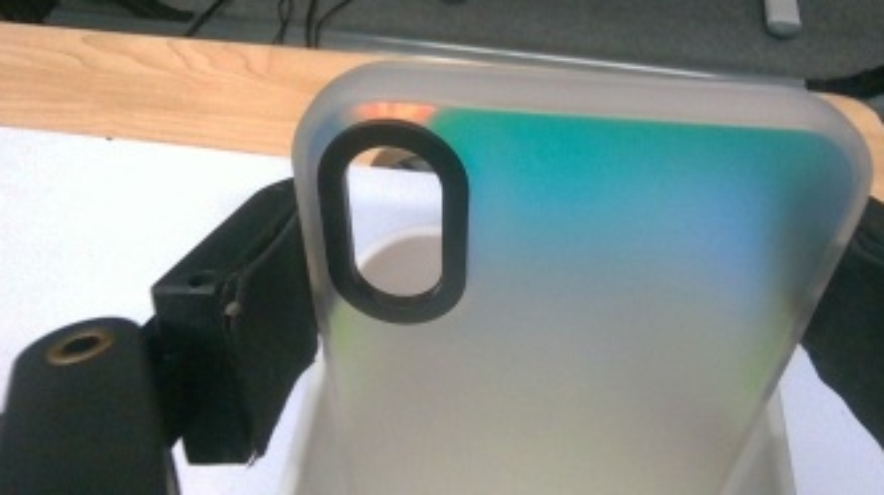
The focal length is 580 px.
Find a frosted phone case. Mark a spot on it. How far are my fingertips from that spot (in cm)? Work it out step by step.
Where the fingertips would meet: pixel (539, 219), depth ≈ 11.2 cm
Frosted phone case: pixel (657, 197), depth ≈ 6.9 cm
Ahead = object depth - fingertip depth = 6.9 - 11.2 = -4.3 cm
Right of the fingertips ≈ 1.1 cm
Down from the fingertips ≈ -0.6 cm
Distance = √(ahead² + right² + down²) = √((-4.3)² + 1.1² + (-0.6)²) = 4.5 cm
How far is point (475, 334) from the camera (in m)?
0.08
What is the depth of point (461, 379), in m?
0.08
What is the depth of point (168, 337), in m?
0.06
